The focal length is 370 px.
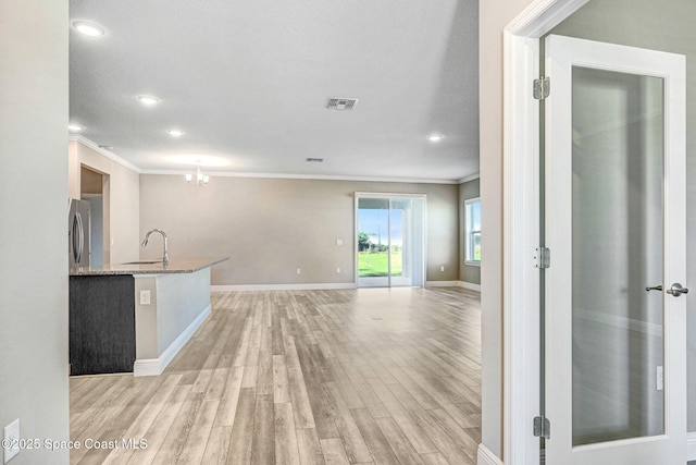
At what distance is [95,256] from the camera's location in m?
9.34

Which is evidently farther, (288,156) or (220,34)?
(288,156)

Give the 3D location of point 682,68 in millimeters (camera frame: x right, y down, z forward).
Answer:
(1700, -835, 1870)

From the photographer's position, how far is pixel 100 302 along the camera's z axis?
3152 millimetres

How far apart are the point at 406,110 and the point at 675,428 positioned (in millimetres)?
3613

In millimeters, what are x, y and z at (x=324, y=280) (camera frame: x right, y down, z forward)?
(-552, 1130, 8688)

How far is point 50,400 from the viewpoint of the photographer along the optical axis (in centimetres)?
149

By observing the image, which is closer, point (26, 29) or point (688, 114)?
point (26, 29)

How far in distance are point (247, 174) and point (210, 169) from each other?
82 centimetres

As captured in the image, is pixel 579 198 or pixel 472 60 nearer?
pixel 579 198

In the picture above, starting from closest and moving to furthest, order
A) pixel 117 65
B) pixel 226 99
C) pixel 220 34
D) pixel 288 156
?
pixel 220 34 → pixel 117 65 → pixel 226 99 → pixel 288 156

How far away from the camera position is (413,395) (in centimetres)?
269

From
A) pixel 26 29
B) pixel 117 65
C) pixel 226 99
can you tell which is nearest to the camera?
pixel 26 29

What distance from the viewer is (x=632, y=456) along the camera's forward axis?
5.62 feet

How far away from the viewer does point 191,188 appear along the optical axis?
819 centimetres

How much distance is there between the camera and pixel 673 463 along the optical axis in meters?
1.79

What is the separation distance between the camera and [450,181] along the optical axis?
9.35m

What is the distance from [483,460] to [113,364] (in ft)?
9.91

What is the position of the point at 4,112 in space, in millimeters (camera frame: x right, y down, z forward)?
(-1160, -404, 1244)

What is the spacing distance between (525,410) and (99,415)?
2558 millimetres

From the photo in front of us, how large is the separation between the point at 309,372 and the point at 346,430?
3.34 ft

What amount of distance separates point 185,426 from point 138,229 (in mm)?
6802

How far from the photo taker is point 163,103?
13.4ft
